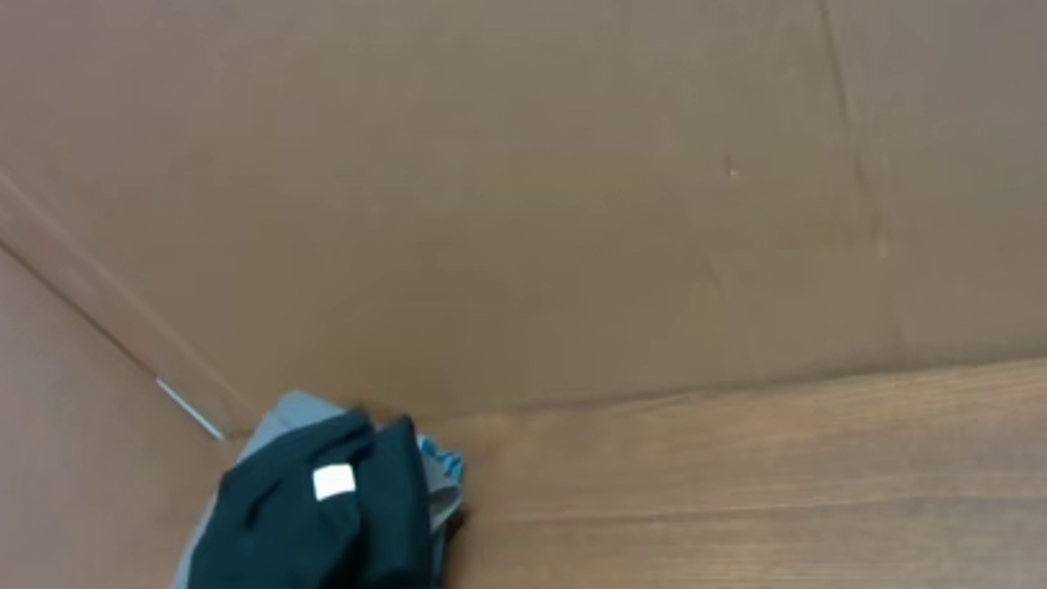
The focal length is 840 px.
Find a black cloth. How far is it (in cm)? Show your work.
Position in the image: (302, 556)
Opposite edges: (195, 558), (425, 492)
Apparent size = sqrt((425 - 195)**2 + (558 - 492)**2) = 239 px
True size ~ 21.9 cm
Distance = focal length * true size / apparent size = 840 * 21.9 / 239 = 77.0 cm
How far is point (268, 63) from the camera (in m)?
0.695
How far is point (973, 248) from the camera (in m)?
0.701
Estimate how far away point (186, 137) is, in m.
0.771
